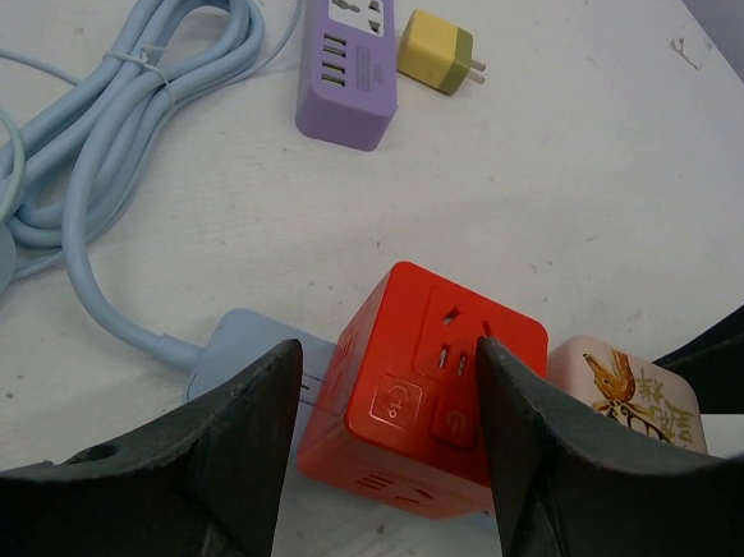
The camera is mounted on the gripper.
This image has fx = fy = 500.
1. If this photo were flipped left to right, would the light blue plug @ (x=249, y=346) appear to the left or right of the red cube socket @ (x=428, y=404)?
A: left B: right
B
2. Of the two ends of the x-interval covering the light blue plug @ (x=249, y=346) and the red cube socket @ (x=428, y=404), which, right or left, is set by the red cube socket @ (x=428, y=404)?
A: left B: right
B
